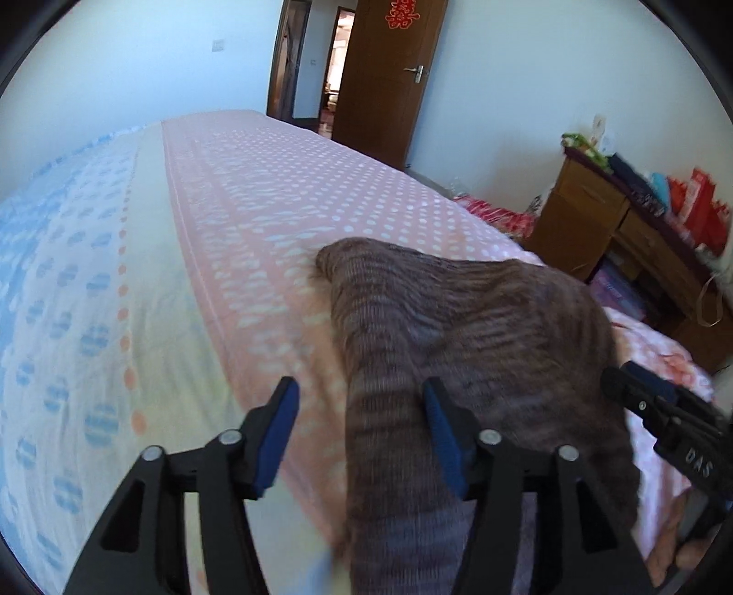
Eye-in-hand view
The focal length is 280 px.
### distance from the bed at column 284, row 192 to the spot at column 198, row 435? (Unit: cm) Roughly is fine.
30

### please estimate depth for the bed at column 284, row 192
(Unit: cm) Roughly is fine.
33

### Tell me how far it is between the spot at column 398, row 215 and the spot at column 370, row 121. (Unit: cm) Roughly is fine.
226

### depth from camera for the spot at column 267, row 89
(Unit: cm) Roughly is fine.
154

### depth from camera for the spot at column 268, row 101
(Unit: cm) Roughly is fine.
163

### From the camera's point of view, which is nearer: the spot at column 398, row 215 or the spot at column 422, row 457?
spot at column 422, row 457

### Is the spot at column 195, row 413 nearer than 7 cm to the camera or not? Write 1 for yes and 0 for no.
0

